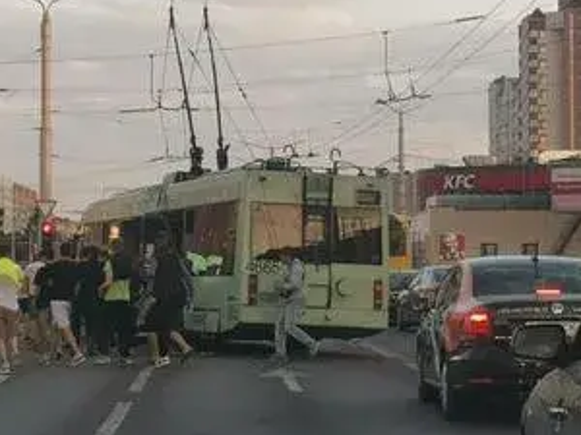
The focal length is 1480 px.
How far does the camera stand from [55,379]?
62.8ft

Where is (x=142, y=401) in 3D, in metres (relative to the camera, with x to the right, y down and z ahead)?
(-1.62, 2.01, 16.15)

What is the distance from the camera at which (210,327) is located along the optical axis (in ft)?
86.5

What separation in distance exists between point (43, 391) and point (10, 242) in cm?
2678

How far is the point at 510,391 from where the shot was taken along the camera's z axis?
13763 mm

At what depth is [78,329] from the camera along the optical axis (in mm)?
28967

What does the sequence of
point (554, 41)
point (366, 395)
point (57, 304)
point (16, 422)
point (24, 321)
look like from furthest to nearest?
point (554, 41)
point (24, 321)
point (57, 304)
point (366, 395)
point (16, 422)

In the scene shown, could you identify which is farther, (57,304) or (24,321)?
(24,321)

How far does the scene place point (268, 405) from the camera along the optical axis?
15857 mm

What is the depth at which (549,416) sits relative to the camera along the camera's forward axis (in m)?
5.64

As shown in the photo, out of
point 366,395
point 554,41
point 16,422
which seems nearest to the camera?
point 16,422

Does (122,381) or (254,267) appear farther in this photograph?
(254,267)

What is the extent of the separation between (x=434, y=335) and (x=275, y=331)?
30.2ft

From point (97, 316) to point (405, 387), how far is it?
7066 millimetres

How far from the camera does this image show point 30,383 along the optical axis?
60.7 feet

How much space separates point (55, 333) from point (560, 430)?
1917cm

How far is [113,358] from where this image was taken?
2364 centimetres

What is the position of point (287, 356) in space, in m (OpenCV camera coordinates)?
(-0.06, 2.34, 24.95)

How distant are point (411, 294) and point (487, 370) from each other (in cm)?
2292

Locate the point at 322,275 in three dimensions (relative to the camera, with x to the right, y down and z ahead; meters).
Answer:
(0.55, 1.01, 25.81)

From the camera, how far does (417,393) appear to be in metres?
17.3

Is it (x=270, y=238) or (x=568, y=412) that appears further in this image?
(x=270, y=238)

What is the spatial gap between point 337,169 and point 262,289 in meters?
2.67
